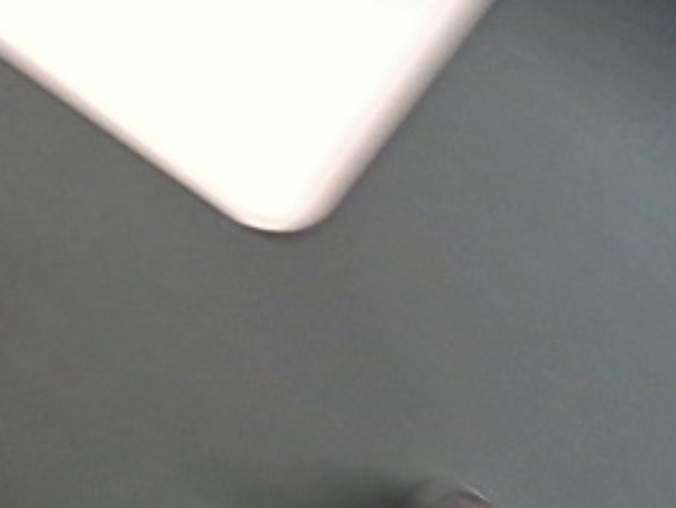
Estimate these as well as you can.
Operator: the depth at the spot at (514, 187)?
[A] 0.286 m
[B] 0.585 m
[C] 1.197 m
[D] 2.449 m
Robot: B
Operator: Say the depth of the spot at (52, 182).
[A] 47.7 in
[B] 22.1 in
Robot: B
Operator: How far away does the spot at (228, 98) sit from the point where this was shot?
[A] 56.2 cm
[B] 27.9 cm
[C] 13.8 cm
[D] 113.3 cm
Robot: A
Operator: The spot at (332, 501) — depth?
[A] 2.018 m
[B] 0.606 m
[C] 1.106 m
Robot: B
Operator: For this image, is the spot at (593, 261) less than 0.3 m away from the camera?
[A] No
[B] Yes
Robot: A
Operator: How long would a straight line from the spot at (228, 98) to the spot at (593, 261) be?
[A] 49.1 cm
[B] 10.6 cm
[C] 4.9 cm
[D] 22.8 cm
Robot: D
